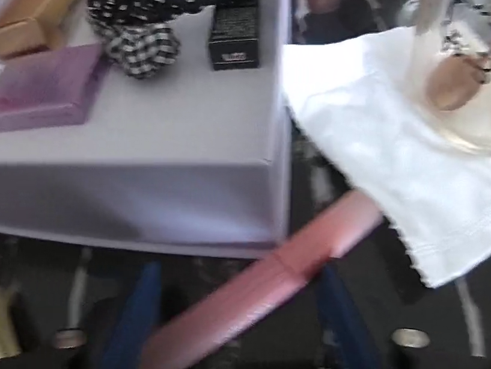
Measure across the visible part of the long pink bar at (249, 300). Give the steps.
Actual span ~ 1.7 cm
Opposite edges: (232, 277), (263, 319)
Span in the image = sqrt((263 - 232)**2 + (319 - 277)**2) = 52 px
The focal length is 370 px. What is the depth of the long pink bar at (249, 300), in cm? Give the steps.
Distance from the camera = focal length * actual span / span in the image = 370 * 1.7 / 52 = 12.1 cm
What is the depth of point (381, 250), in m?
0.128
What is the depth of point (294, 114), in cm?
16.3
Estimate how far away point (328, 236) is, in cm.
12.5
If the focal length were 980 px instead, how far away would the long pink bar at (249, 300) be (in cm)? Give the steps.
Distance from the camera = focal length * actual span / span in the image = 980 * 1.7 / 52 = 32.0 cm
